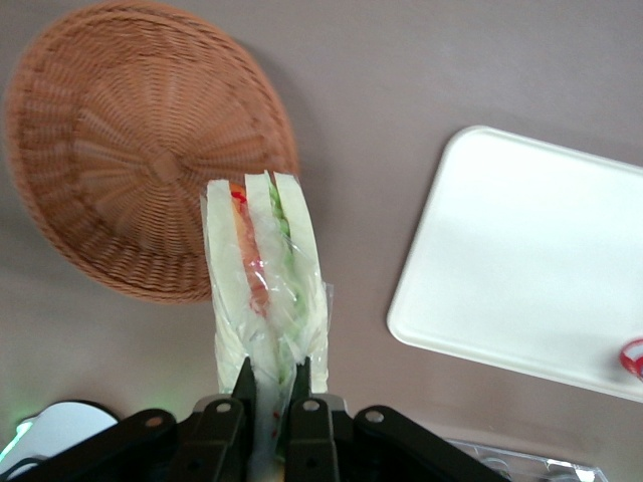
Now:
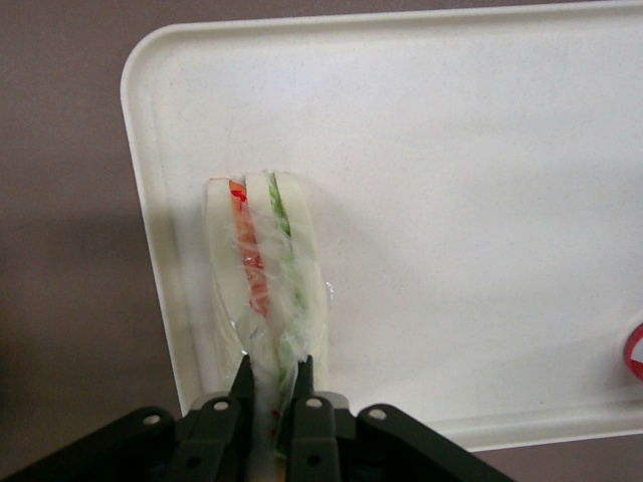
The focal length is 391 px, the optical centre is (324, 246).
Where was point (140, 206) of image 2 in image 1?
[422, 195]
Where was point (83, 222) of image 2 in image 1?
[392, 193]
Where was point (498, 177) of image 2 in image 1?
[600, 240]
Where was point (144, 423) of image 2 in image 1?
on the gripper
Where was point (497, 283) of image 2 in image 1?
[575, 292]
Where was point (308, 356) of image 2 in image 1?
on the gripper
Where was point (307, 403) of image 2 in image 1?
on the gripper
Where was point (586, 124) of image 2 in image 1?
out of view
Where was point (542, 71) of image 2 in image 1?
out of view
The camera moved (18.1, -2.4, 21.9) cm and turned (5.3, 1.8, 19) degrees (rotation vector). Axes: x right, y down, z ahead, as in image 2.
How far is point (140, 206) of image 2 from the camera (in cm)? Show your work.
Same point in image 1: (422, 195)
Lens distortion: small
Without the rotation = (422, 195) rotated by (-5.3, -1.8, -19) degrees = (393, 204)
Disparity in x = 393 - 140 = 253 px
Pixels from centre = 393 - 324 = 69 px
Depth = (focal length · move right - pixels from centre · move ahead) / disparity = (391 · 18.1 - 69 · 21.9) / 253 = (7077.1 - 1511.1) / 253 = 5566 / 253 = 22.0 cm
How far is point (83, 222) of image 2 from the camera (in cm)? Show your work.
Same point in image 1: (392, 193)
Lens distortion: small
Without the rotation = (392, 193) rotated by (-5.3, -1.8, -19) degrees = (364, 212)
Disparity in x = 364 - 83 = 281 px
Pixels from centre = 364 - 324 = 40 px
Depth = (focal length · move right - pixels from centre · move ahead) / disparity = (391 · 18.1 - 40 · 21.9) / 281 = (7077.1 - 876) / 281 = 6201.1 / 281 = 22.1 cm
